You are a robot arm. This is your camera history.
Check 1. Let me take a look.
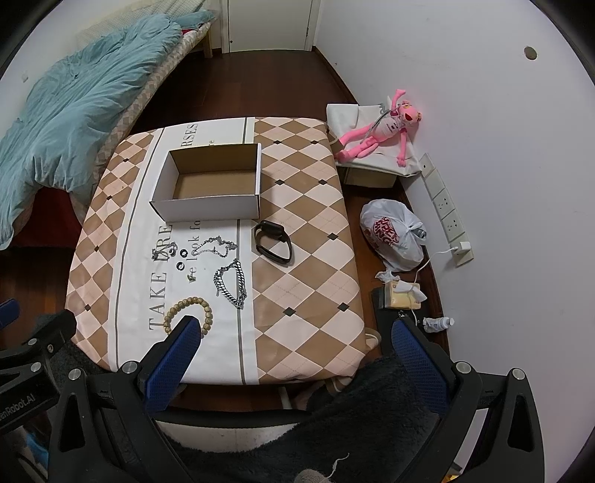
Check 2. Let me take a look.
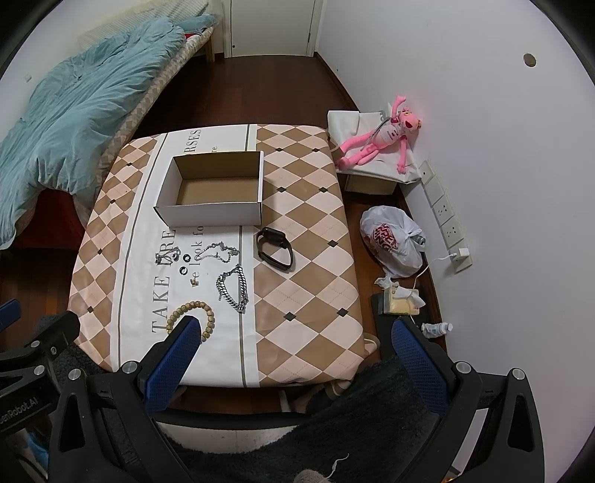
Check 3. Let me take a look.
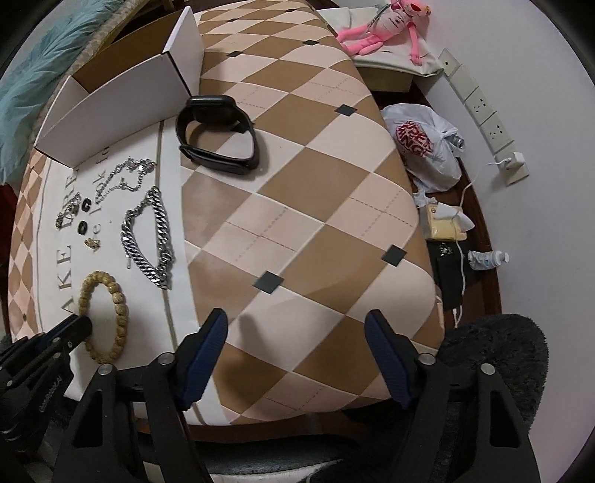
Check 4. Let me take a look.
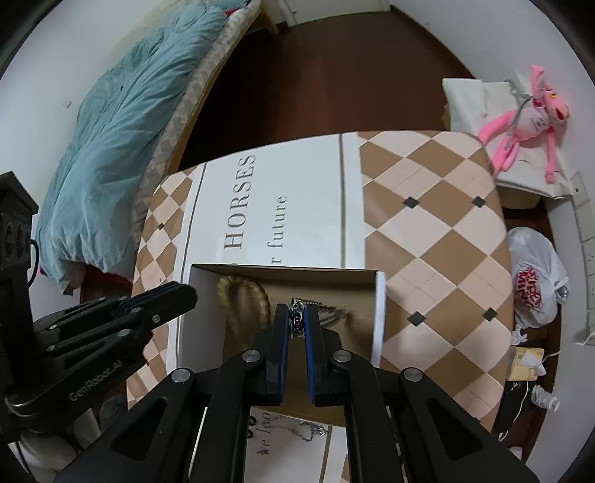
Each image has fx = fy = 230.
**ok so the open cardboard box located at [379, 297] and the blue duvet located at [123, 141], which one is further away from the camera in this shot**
blue duvet

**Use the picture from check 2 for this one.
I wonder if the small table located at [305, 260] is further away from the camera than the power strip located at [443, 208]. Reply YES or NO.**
NO

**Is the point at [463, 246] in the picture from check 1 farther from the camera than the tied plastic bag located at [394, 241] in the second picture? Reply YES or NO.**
NO

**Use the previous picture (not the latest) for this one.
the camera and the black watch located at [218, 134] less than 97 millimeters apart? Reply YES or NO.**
NO

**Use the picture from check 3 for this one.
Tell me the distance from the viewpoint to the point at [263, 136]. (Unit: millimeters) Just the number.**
155

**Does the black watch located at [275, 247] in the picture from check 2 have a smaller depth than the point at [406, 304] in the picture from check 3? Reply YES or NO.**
NO

